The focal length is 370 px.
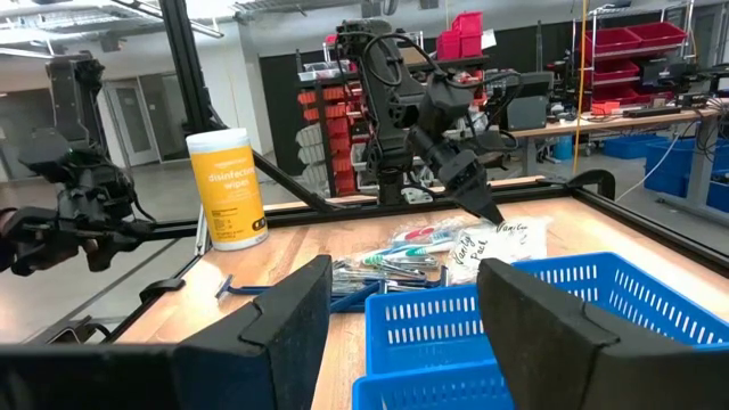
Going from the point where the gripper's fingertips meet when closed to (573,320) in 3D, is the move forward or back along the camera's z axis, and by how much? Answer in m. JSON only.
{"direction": "back", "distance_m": 0.043}

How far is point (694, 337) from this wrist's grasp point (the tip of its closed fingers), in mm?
318

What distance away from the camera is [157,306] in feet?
1.655

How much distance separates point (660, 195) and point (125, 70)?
622.6cm

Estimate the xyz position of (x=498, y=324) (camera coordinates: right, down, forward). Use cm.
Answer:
(3.2, 2.9, 9.1)

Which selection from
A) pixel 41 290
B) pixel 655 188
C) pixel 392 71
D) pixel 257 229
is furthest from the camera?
pixel 655 188

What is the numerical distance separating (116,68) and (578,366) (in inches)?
244.15

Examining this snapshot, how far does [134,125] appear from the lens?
5.037m

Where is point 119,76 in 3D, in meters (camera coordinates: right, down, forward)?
(-3.349, -1.758, 4.919)

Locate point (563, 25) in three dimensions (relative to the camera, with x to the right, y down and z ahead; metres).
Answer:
(2.267, -2.110, 4.244)

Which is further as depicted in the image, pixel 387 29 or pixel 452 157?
pixel 387 29

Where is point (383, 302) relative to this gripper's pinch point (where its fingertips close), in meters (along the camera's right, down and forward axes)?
(0.004, 0.074, 0.250)

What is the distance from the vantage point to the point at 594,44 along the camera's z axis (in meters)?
3.565

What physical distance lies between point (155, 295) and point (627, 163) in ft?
14.537

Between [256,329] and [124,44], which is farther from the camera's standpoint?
[124,44]

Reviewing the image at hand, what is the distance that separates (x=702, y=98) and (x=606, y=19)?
7.469 ft

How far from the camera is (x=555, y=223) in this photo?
0.623 m

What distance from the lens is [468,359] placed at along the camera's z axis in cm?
33.8

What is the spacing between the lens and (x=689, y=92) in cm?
273.3

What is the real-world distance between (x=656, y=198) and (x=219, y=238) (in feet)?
11.699

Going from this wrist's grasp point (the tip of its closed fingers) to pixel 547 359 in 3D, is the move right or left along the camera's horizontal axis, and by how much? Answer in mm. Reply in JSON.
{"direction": "right", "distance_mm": 24}

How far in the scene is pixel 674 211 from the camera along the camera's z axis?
278.4cm

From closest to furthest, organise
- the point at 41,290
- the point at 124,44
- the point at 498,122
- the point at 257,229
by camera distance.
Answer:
the point at 257,229
the point at 498,122
the point at 41,290
the point at 124,44

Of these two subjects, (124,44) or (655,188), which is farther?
(124,44)

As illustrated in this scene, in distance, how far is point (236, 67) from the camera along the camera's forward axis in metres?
4.993

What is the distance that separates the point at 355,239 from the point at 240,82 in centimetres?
501.4

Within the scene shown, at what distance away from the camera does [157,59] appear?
487.2 cm
